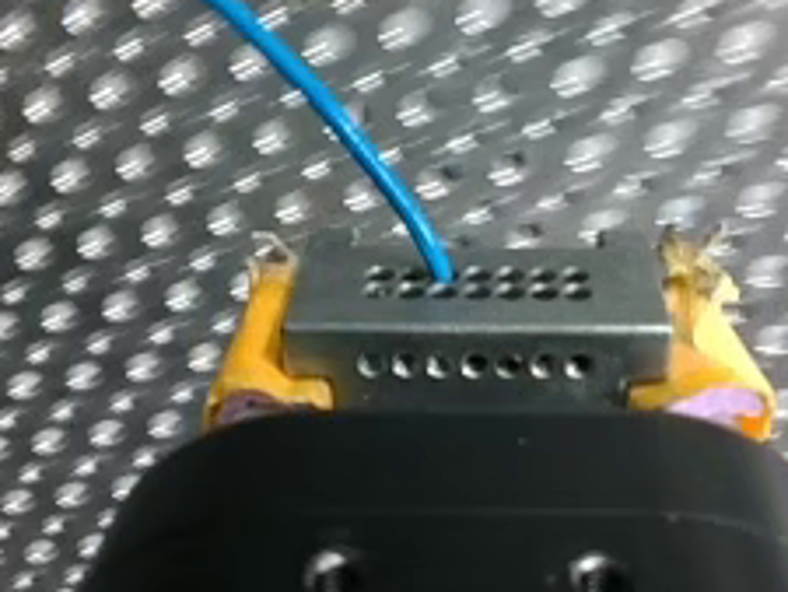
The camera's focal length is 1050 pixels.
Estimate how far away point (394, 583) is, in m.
0.07
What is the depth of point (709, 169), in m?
0.27
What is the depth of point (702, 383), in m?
0.12
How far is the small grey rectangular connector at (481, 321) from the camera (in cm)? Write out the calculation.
True span ≈ 4.3 cm
Opposite edges: (288, 319), (670, 324)
Span in pixels = √((670 - 288)² + (324 - 319)²) = 382 px
Distance = focal length · true span / span in pixels = 1050 · 4.3 / 382 = 11.8 cm
